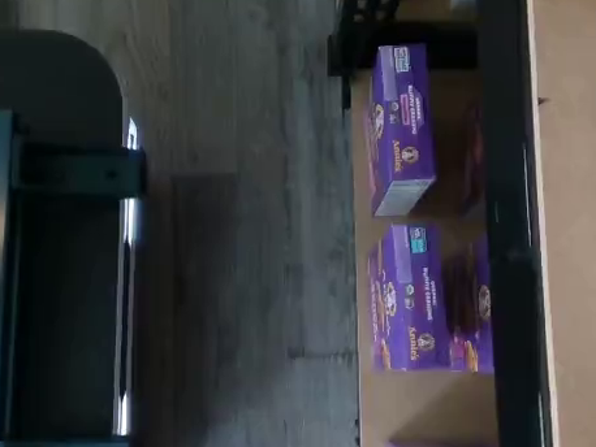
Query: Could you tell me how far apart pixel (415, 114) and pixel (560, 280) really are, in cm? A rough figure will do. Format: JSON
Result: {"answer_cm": 50}
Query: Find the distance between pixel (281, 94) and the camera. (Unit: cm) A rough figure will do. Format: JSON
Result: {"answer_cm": 107}
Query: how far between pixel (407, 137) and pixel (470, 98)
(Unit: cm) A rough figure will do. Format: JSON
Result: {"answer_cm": 27}
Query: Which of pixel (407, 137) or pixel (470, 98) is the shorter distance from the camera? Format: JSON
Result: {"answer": "pixel (407, 137)"}
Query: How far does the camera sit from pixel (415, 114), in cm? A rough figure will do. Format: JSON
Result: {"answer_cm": 77}
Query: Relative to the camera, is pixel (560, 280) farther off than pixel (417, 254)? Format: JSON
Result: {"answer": false}
